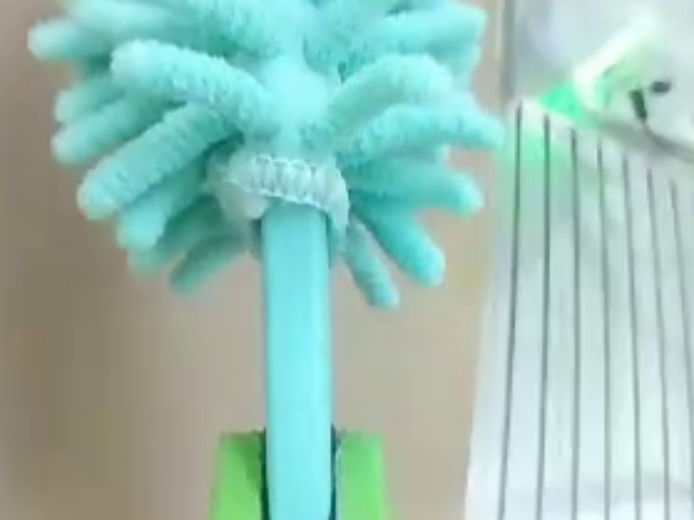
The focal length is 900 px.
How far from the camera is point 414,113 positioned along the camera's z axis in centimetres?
13.3

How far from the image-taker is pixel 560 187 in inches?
29.77

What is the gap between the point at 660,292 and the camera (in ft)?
2.461

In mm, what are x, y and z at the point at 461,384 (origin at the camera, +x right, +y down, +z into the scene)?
(56, 60, 433)

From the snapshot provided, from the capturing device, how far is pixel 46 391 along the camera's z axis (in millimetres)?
343

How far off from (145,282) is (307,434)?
10.63 inches

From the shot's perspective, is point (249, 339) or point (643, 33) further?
point (643, 33)

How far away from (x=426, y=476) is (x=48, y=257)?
0.193 meters

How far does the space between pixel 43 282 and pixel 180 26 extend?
0.867 feet

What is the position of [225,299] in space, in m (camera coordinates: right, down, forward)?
(-0.054, 0.018, 0.399)

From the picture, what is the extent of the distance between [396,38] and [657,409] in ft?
2.020

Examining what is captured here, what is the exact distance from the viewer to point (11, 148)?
38.7 cm

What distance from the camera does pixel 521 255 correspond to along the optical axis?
2.299 ft

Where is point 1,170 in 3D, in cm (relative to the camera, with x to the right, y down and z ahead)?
(-15.3, -4.0, 38.0)

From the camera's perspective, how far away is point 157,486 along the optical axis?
13.56 inches

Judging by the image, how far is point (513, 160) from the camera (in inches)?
29.40

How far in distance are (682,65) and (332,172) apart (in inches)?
29.78

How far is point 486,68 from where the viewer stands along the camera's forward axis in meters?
0.567
